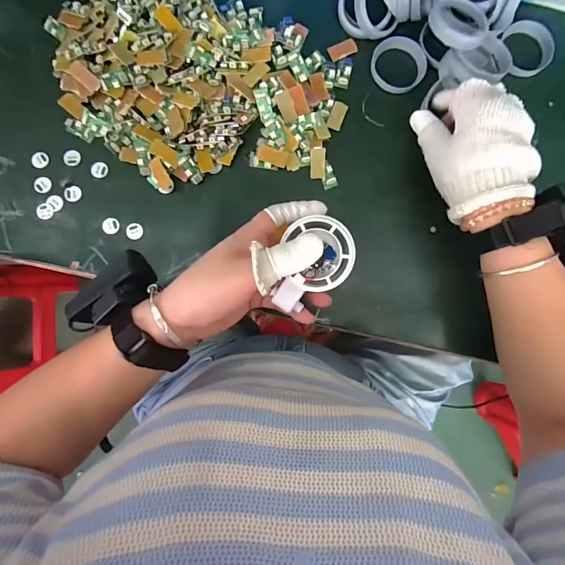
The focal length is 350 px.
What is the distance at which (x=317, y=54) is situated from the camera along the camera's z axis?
0.384m

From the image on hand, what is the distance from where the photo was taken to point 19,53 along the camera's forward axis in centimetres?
38.5

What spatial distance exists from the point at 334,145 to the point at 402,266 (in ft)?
0.490

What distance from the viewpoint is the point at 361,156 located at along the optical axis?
376 millimetres

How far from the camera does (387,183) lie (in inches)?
14.73

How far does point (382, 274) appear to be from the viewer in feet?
1.203

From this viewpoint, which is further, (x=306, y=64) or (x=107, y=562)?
(x=306, y=64)

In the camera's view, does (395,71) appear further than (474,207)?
Yes

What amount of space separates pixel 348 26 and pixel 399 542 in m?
0.467

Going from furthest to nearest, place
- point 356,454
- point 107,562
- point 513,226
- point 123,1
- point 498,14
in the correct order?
point 123,1, point 498,14, point 513,226, point 356,454, point 107,562

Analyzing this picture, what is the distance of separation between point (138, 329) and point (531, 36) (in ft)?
1.691

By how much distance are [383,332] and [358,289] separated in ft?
0.163

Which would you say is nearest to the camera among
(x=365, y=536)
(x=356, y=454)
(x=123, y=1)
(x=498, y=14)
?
(x=365, y=536)

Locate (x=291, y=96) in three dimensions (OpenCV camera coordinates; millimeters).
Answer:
(10, -197, 367)

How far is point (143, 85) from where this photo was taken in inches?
14.31

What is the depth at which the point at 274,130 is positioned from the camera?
1.192 feet

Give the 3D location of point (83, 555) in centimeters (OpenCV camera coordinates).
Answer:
(-9.7, 13.3, 17.0)

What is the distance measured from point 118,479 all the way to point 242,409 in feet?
0.276

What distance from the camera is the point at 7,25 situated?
1.283 ft

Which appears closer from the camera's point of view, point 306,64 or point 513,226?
point 513,226

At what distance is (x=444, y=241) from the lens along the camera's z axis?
37.2 centimetres

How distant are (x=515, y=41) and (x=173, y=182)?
0.421m

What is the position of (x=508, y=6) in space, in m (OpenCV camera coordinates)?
(0.227, -0.277, 0.348)
